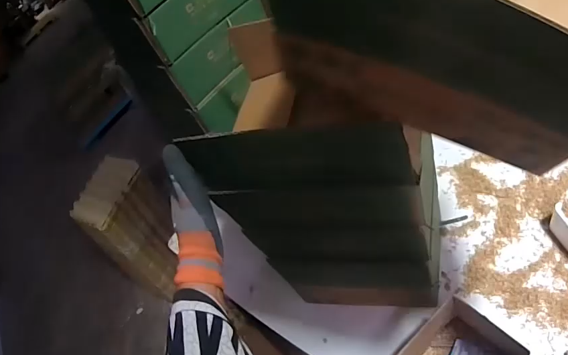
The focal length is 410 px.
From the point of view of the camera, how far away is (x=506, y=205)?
0.728 meters

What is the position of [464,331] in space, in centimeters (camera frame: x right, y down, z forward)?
(27.5, 24.7, 57.5)

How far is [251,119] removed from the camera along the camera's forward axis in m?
0.534

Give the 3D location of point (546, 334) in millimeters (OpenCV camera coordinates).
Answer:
(421, 264, 547)

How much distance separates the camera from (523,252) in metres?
0.656

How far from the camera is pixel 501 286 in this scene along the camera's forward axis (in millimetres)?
631

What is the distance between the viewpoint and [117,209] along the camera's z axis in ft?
5.131

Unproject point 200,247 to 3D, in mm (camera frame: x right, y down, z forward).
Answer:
(-89, 67, 421)

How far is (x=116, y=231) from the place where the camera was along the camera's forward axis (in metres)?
1.621

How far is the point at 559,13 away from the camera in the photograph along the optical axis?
0.832ft

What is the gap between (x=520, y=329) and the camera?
0.574 metres

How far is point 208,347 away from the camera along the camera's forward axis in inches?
14.09
